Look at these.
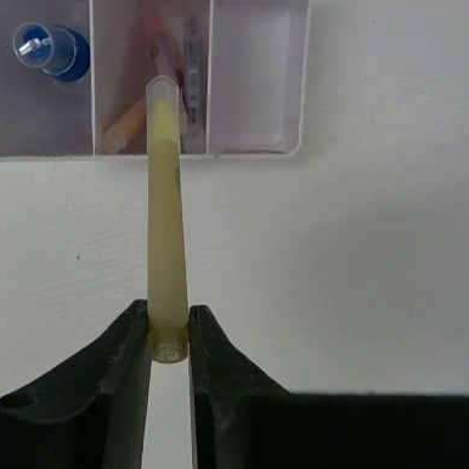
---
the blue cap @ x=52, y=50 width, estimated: 2.0 cm
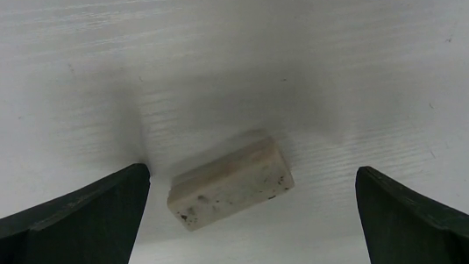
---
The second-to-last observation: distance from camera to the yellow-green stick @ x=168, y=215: 14.8 cm
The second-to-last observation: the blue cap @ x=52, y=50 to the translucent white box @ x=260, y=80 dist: 15.7 cm
